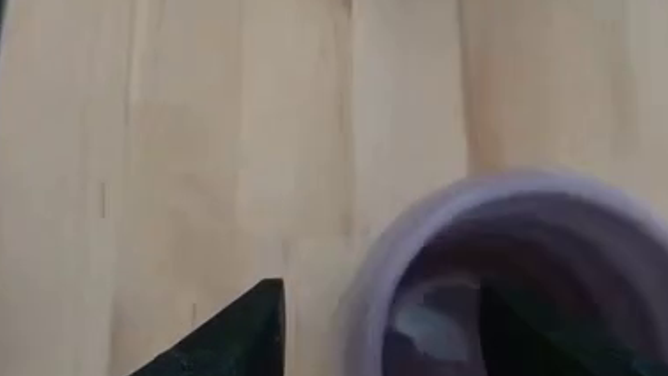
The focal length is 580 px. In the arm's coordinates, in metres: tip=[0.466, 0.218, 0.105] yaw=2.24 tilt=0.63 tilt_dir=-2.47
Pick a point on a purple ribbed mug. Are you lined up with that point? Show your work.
Purple ribbed mug: pixel (615, 249)
Going straight down, the gripper lands at: (387, 301)
Gap right in the image: about 0.052 m
Gap up in the image: about 0.012 m
Image right, in the arm's axes = (cos(yaw), sin(yaw)) = (cos(2.24), sin(2.24)) = (-0.620, 0.784)
Image up, in the arm's axes = (-sin(yaw), cos(yaw)) = (-0.784, -0.620)
Move = gap right * image right + gap up * image up = 0.052 * (-0.620, 0.784) + 0.012 * (-0.784, -0.620) = (-0.042, 0.033) m
Target = tip + move = (0.466, 0.218) + (-0.042, 0.033) = (0.424, 0.251) m
Length of the move = sqrt((-0.042)^2 + 0.033^2) = 0.053 m
Lined up (within 0.02 m)? 0.053 >= 0.02, so no
